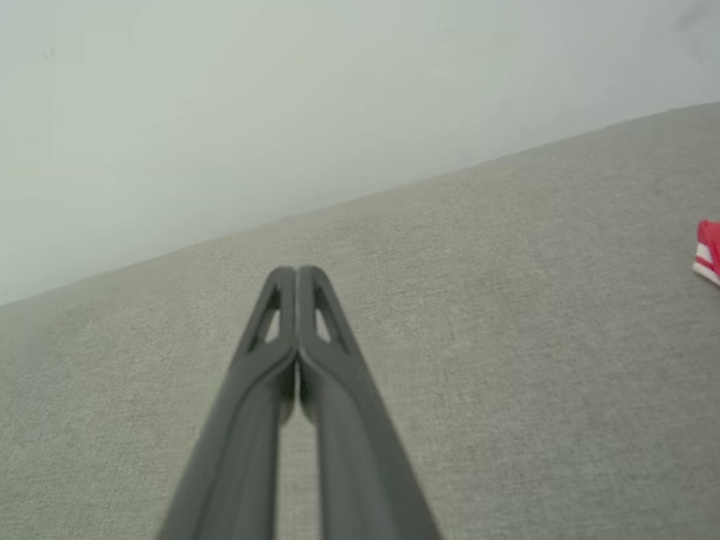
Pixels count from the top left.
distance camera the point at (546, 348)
27.6 centimetres.

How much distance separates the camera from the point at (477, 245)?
36.3 centimetres.

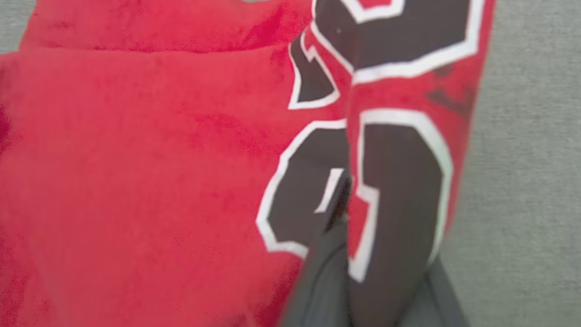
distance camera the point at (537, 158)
15.3 centimetres.

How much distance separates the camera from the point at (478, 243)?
15.3 centimetres.

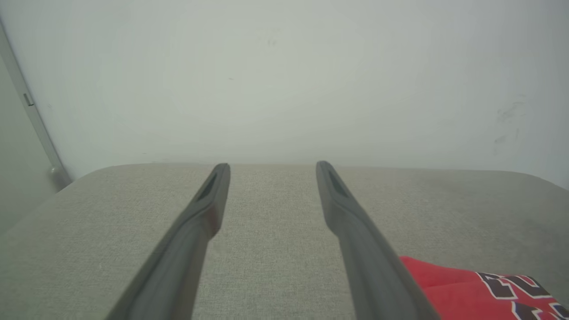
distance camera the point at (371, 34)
53.7 centimetres.

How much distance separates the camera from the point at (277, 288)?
23.2 centimetres.

